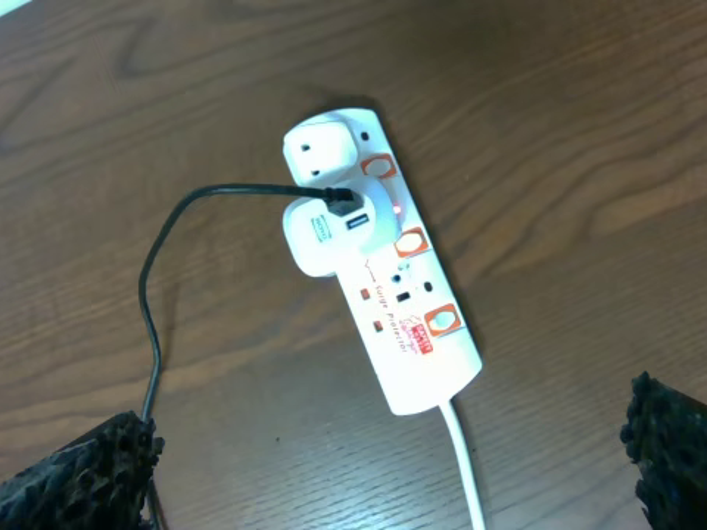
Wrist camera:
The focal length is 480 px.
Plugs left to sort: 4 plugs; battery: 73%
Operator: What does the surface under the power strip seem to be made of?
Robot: It seems to be made of wood or a wood-look laminate.
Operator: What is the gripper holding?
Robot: Nothing.
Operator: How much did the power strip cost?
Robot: Can't tell from the photo.
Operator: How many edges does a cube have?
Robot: Twelve edges.
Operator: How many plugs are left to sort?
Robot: There are 4 plugs left to sort.
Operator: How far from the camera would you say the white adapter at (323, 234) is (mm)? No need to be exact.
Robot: 294 mm
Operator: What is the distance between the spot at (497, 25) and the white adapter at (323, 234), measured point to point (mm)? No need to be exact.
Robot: 199 mm
